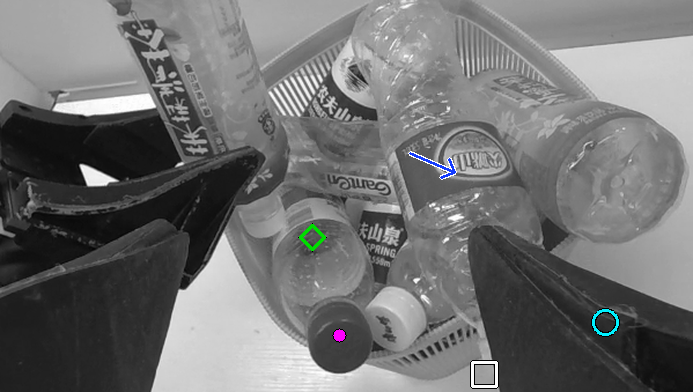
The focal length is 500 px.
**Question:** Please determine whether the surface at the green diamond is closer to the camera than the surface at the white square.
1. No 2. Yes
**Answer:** 2

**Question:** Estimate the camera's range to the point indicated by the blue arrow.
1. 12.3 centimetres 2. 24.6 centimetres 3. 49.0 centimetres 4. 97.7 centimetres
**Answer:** 2

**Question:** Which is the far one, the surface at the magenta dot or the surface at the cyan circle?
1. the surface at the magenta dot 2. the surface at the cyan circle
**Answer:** 1

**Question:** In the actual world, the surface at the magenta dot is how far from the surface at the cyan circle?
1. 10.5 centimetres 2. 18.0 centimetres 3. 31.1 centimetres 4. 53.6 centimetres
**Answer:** 2

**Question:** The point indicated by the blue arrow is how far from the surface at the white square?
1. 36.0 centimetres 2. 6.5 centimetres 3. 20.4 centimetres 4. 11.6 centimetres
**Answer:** 1

